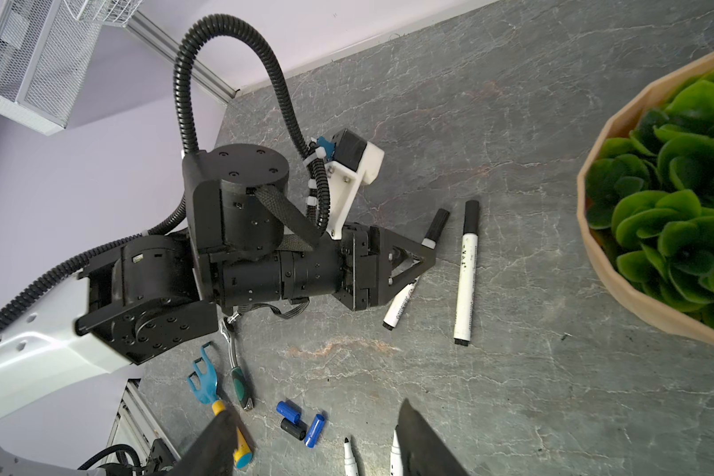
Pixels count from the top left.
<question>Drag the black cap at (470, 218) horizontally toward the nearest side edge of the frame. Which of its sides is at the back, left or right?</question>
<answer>Left</answer>
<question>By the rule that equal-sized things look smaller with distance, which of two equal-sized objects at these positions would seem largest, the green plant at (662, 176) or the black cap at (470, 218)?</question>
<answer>The green plant</answer>
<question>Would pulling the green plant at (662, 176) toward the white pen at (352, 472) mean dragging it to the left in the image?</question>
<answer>Yes</answer>
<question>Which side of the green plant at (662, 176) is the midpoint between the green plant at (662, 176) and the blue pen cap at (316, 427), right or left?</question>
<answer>Left</answer>
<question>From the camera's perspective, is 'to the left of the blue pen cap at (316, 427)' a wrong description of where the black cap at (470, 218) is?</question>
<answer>Yes</answer>
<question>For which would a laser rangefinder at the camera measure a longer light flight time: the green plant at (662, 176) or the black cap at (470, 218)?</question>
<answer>The black cap</answer>
